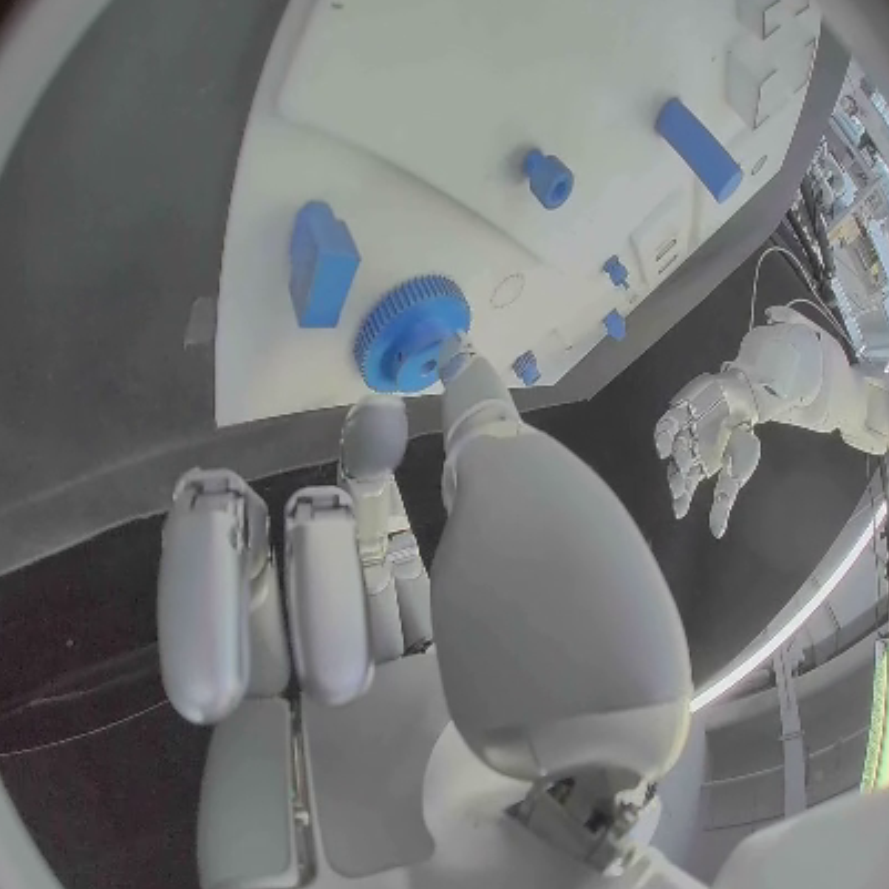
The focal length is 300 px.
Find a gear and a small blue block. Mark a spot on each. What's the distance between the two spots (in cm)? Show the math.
Gear: at (409, 331), depth: about 12.6 cm
Small blue block: at (322, 260), depth: about 6.3 cm
Difference across the image: about 1.5 cm
Depth difference = 12.6 - 6.3 = 6.3 cm
Total distance = sqrt(difference across the image^2 + depth difference^2) = sqrt(1.5^2 + 6.3^2) = 6.5 cm
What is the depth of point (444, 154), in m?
0.067
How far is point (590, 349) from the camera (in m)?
0.374
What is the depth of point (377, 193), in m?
0.078
